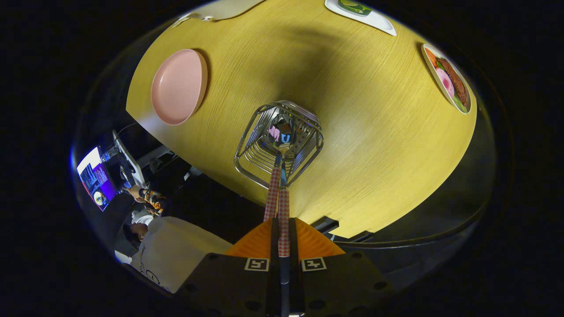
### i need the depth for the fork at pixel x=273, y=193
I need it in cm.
15.3 centimeters

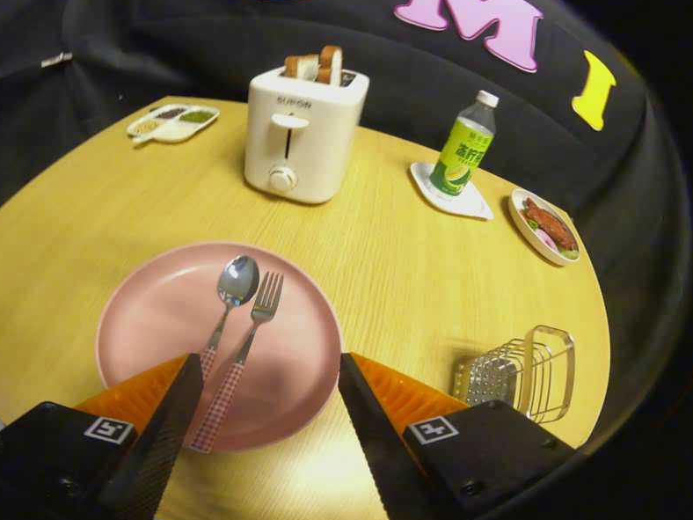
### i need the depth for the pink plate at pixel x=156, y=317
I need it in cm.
19.8 centimeters

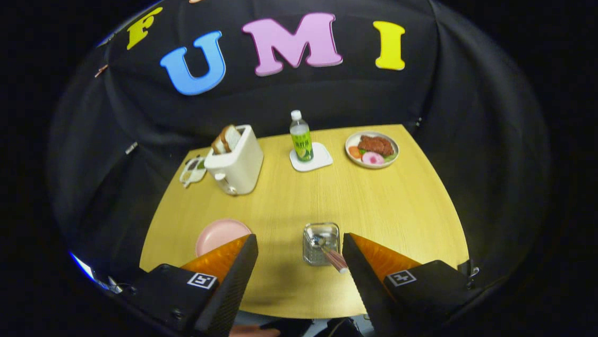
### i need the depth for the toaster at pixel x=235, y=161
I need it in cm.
46.9 centimeters

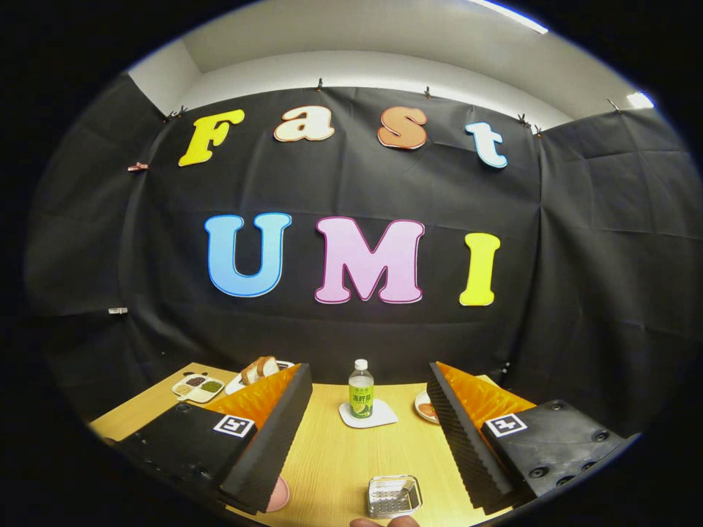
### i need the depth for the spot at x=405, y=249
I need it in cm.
75.3 centimeters

